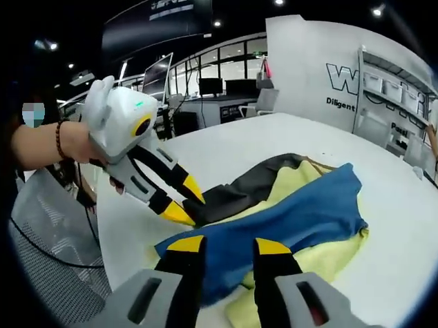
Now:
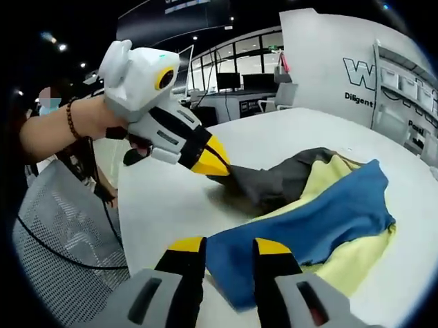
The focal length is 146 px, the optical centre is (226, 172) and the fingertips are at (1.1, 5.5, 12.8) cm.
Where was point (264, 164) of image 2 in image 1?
[233, 172]
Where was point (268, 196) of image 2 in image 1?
[230, 204]
